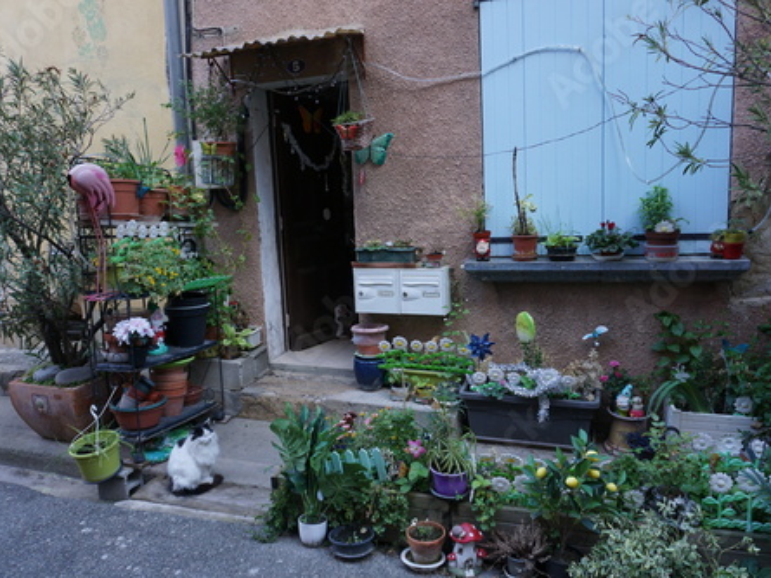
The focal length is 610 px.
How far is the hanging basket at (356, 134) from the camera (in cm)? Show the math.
Edges: (334, 128), (373, 120)
Physical span ≈ 32.6 cm
Span in the image = sqrt((373 - 334)^2 + (128 - 120)^2) = 40 px
Depth = focal length * physical span / span in the image = 610 * 32.6 / 40 = 497.1 cm
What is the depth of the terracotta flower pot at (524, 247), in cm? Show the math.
Edges: (513, 247), (537, 247)
Physical span ≈ 18.6 cm
Span in the image = 537 - 513 = 24 px
Depth = focal length * physical span / span in the image = 610 * 18.6 / 24 = 472.8 cm
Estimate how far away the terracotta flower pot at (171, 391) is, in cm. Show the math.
Edges: (169, 365), (169, 416)
Physical span ≈ 39.0 cm
Span in the image = 416 - 365 = 51 px
Depth = focal length * physical span / span in the image = 610 * 39.0 / 51 = 466.5 cm
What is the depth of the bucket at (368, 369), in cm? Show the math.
Edges: (368, 356), (368, 390)
Physical span ≈ 28.4 cm
Span in the image = 390 - 356 = 34 px
Depth = focal length * physical span / span in the image = 610 * 28.4 / 34 = 509.5 cm
